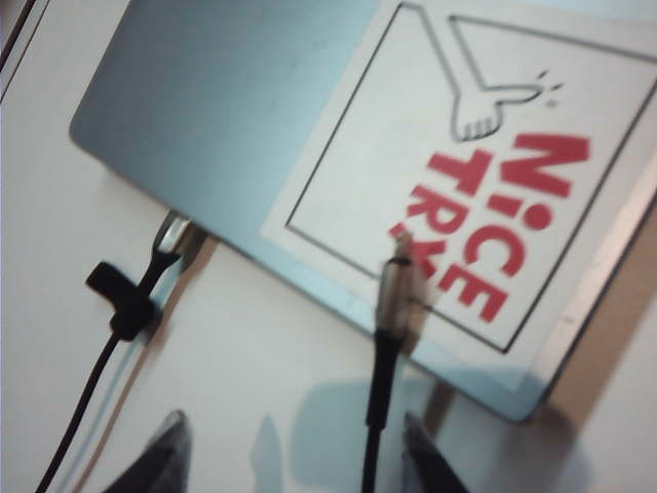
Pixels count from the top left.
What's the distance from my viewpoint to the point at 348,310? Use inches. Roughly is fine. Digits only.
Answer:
5
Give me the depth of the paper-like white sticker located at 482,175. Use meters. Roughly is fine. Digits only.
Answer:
0.12
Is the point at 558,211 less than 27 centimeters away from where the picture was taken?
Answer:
Yes.
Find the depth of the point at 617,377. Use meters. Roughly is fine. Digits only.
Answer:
0.12
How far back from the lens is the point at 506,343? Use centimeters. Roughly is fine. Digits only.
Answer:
11
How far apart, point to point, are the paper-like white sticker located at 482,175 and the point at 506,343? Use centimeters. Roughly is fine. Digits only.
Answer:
4
